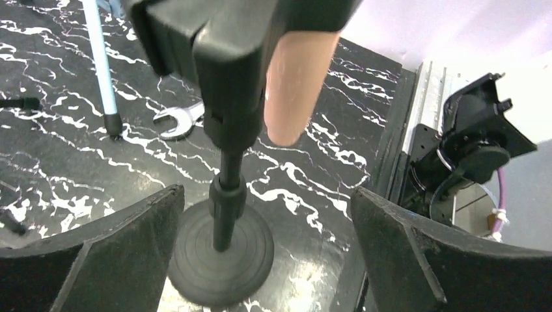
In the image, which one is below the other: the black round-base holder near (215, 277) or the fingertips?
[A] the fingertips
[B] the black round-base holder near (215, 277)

B

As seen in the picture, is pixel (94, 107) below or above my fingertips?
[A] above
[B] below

A

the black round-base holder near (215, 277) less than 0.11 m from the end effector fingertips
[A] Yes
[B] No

B

